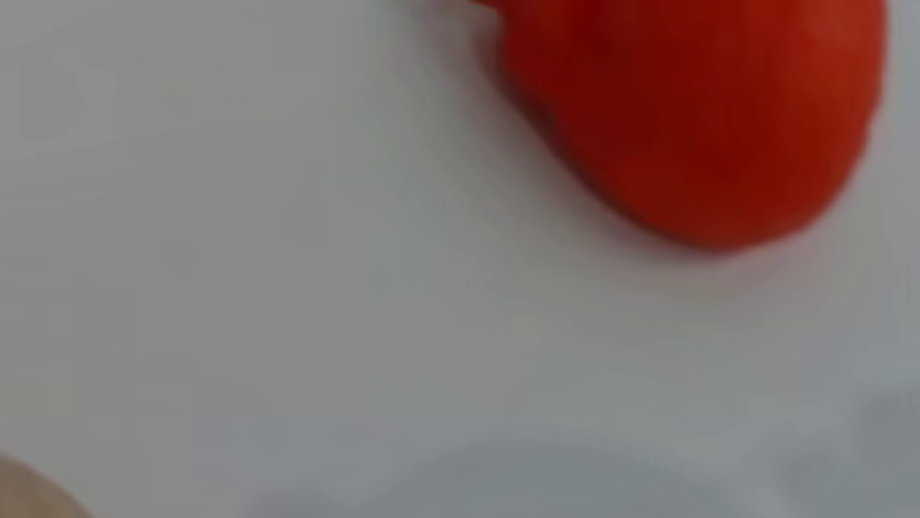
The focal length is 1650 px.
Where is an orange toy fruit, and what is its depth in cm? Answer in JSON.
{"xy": [696, 44], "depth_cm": 34.1}
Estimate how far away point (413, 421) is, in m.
0.325
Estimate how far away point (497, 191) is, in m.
0.365
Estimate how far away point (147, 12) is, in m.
0.358
